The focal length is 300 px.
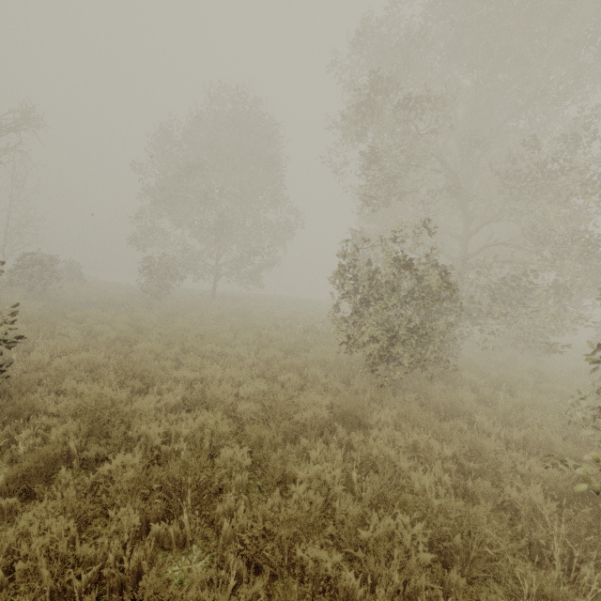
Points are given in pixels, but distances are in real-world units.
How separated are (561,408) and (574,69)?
15.2 metres

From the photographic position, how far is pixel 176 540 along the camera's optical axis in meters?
3.03

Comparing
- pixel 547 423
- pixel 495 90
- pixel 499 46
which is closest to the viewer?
pixel 547 423

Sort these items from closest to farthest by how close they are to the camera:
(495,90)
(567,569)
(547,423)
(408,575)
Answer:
(408,575), (567,569), (547,423), (495,90)

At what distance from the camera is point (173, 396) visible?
570cm

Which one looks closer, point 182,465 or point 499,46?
point 182,465

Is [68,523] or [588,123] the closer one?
[68,523]

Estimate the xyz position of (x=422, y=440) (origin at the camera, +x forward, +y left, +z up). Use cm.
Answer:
(473, -192, -221)

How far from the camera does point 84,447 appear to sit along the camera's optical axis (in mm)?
4160

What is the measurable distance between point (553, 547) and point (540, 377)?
25.8 ft

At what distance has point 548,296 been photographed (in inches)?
348

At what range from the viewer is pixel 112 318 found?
1163cm

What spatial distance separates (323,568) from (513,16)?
16.3 meters

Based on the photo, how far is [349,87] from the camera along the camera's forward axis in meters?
16.6

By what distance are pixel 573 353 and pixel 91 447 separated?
18.3 m

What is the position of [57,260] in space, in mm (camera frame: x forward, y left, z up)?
(19641, 15866, 2609)

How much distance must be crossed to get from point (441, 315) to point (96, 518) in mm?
8099

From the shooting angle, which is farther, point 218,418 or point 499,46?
point 499,46

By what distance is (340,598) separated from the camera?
257 centimetres

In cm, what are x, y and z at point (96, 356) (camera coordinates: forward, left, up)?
(684, 465, -127)

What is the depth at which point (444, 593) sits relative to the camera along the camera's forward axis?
2820 mm

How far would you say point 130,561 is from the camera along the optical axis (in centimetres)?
249
